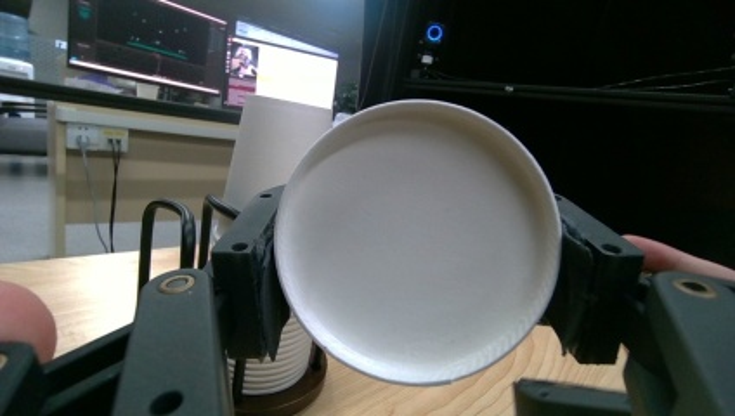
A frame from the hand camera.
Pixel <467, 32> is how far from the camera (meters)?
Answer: about 1.310 m
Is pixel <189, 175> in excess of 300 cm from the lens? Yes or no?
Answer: no
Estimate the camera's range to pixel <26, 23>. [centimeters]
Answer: about 277.1 cm
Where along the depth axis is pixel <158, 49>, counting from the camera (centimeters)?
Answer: about 162.6 cm
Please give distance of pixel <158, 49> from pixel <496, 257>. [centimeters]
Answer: about 193.6 cm
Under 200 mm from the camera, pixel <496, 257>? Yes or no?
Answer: yes
